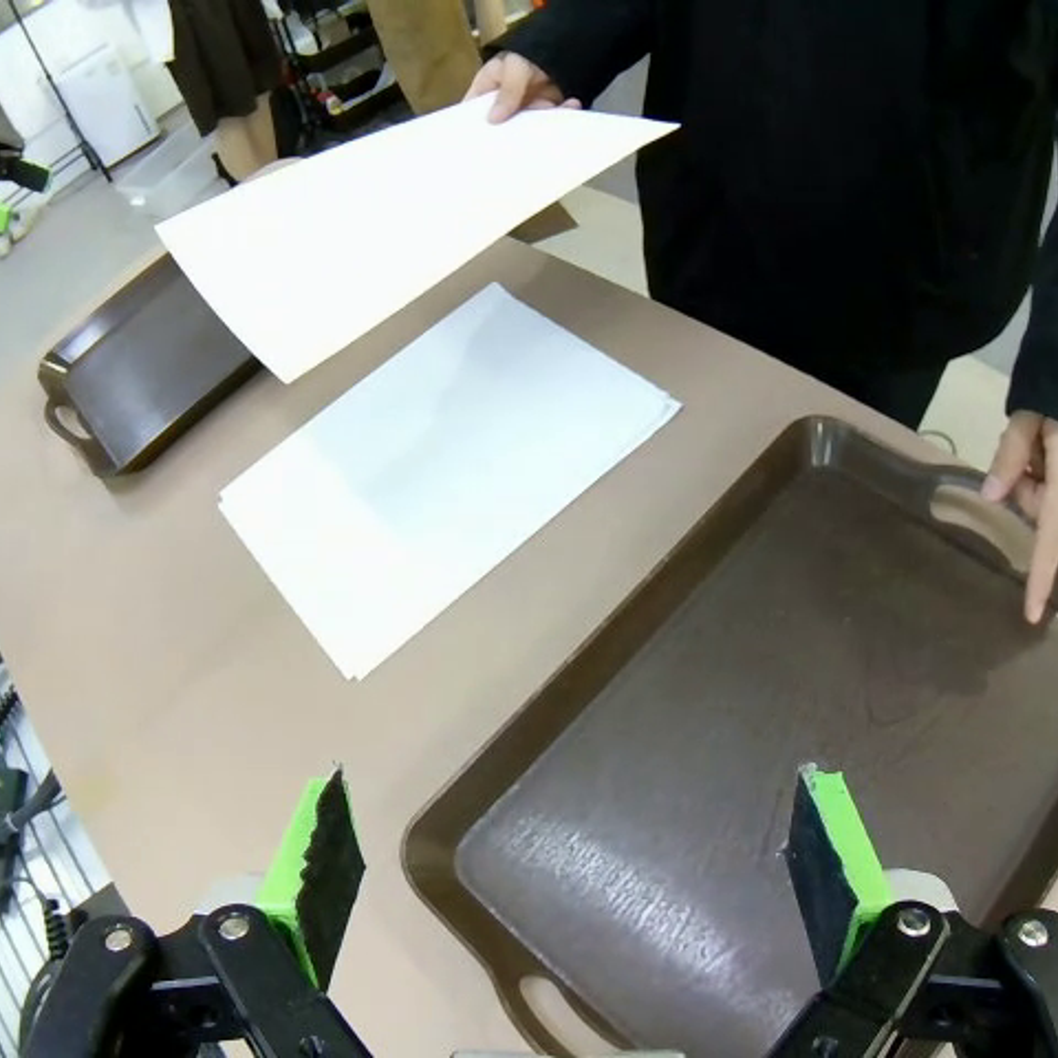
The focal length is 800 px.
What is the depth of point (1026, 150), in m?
0.447
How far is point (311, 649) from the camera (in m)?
0.508
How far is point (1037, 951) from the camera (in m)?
0.080
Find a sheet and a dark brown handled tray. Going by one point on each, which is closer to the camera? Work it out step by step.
Sheet: pixel (444, 461), depth ≈ 57.6 cm
Dark brown handled tray: pixel (836, 627), depth ≈ 45.3 cm
Comparison: 45.3 < 57.6
Answer: dark brown handled tray
